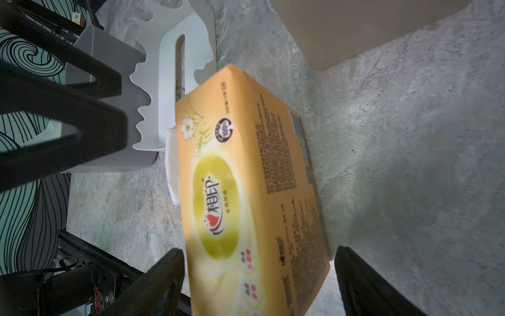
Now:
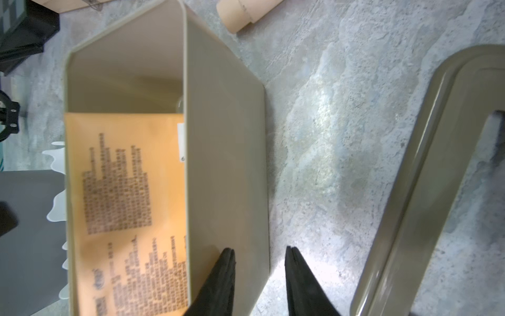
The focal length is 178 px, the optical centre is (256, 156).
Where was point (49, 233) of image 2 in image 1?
[124, 103]
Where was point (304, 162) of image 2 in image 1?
out of view
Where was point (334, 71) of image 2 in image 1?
out of view
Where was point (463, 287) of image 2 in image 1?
out of view
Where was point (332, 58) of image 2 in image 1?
out of view
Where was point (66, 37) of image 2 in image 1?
out of view
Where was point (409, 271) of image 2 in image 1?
out of view
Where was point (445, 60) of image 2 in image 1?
out of view
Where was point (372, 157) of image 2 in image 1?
out of view
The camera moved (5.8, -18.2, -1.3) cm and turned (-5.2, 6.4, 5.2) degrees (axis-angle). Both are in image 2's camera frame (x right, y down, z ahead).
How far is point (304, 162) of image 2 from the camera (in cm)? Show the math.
Same point in image 1: out of view, so can't triangulate
Depth by eye ≈ 13.9 cm
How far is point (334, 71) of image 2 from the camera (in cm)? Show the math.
Same point in image 1: out of view, so can't triangulate
Depth by eye ≈ 12.8 cm
